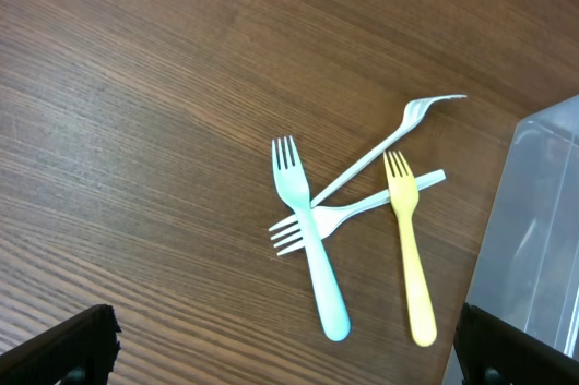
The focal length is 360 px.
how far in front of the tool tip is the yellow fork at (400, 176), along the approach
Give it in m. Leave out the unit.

0.199

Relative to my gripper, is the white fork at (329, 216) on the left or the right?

right

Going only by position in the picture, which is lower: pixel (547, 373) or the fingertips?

pixel (547, 373)

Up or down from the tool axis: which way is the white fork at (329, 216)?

down

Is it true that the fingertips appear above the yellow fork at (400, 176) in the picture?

no

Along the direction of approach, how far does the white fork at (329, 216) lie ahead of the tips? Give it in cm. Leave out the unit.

16.8

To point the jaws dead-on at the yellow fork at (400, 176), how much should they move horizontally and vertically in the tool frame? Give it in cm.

right 9.3, then down 4.1

